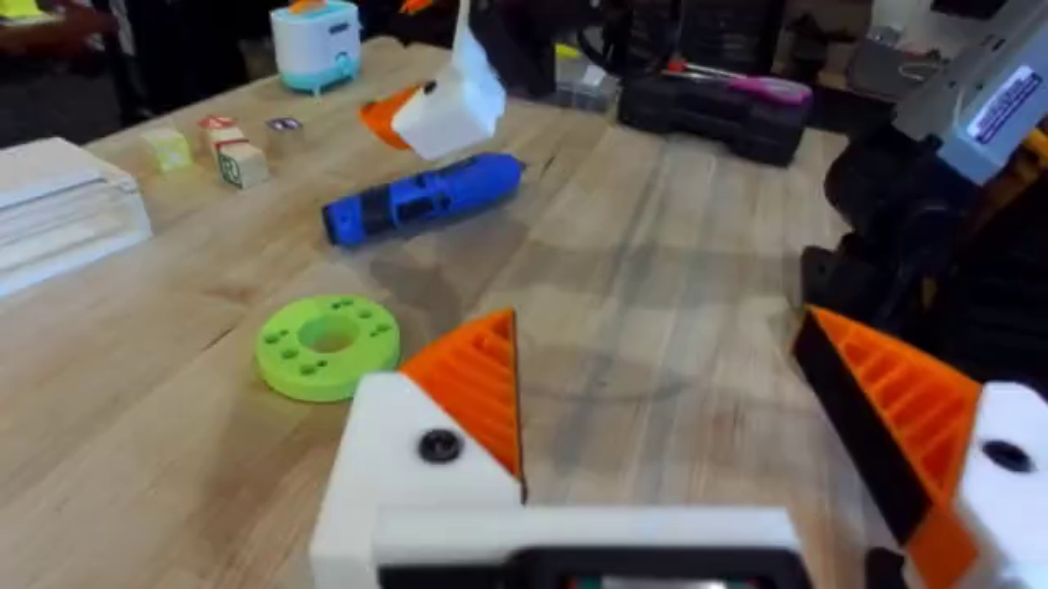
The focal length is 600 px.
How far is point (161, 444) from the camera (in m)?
0.329
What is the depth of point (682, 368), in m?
0.424
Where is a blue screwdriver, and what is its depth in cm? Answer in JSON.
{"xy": [452, 190], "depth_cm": 52.9}
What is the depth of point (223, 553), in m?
0.284
